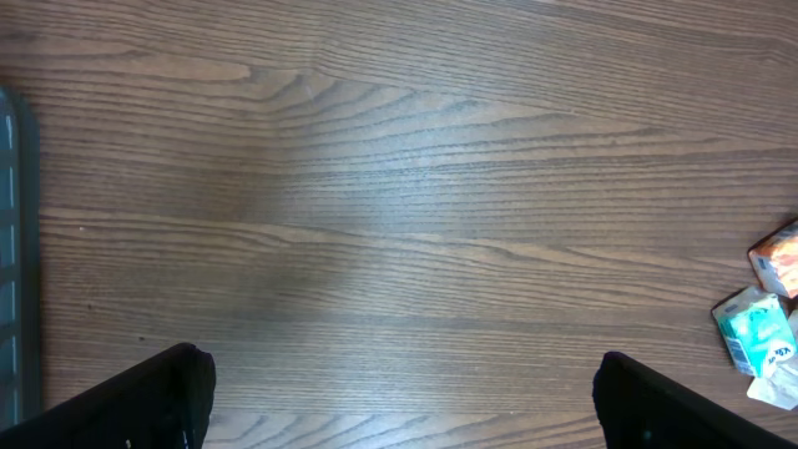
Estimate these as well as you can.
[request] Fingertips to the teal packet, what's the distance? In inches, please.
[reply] Something like 17.7 in.
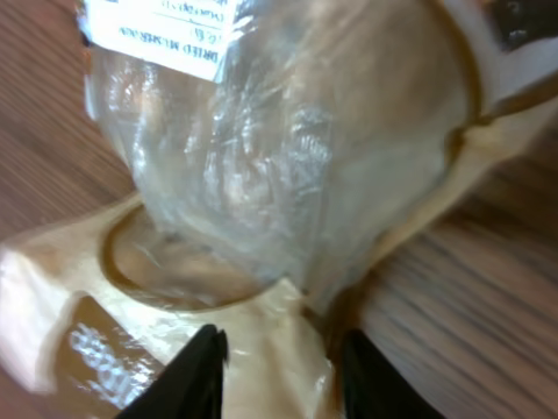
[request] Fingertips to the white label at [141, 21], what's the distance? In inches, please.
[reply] Something like 3.6 in.
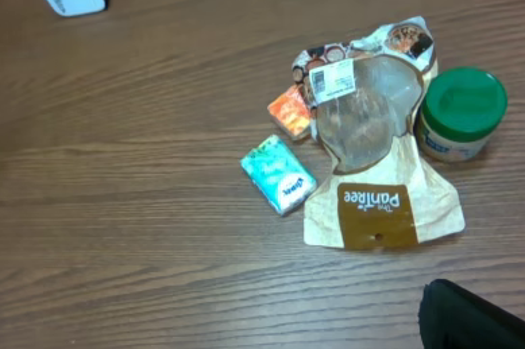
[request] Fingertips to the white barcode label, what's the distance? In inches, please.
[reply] Something like 15.2 in.
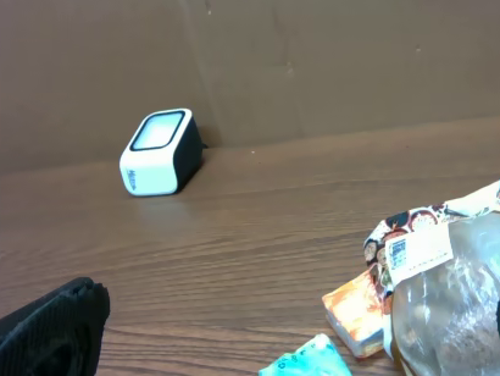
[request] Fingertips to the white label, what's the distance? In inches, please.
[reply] Something like 7.4 in.
